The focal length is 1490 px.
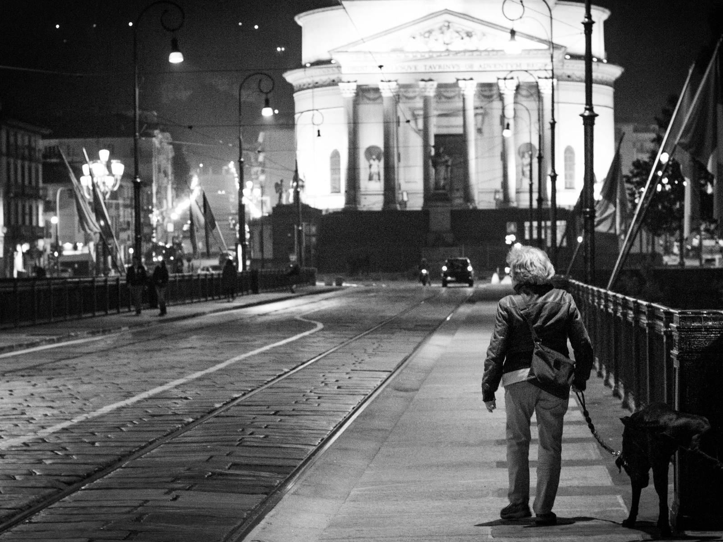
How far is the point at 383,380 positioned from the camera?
21.2 metres

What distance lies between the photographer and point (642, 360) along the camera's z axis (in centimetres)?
1540

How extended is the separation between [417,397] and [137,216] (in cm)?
2768

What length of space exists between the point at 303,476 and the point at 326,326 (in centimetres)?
2517

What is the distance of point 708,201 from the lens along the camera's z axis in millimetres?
67172

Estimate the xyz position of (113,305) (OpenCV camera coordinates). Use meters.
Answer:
(-7.36, 1.01, 44.19)

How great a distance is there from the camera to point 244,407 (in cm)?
1708

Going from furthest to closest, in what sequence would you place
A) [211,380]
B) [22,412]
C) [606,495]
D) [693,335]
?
[211,380] → [22,412] → [606,495] → [693,335]

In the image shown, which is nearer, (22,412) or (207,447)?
(207,447)

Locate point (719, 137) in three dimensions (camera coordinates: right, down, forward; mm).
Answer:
(5277, -1966, 21874)

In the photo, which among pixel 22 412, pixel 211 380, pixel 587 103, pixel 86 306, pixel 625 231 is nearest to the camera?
pixel 22 412

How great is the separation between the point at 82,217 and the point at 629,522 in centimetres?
3663

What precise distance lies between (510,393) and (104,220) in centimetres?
3583

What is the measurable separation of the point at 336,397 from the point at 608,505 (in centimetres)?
859

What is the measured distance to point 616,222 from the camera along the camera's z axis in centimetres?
3797

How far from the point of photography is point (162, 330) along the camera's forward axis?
116ft

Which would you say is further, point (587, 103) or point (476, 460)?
point (587, 103)

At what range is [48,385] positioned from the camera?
1991 cm

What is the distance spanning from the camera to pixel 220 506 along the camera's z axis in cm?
1027

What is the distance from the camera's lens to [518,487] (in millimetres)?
9586

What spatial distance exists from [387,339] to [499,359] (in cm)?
2208

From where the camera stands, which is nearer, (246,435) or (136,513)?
(136,513)

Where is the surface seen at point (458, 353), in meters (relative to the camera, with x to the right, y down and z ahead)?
(1.77, 1.50, 27.14)
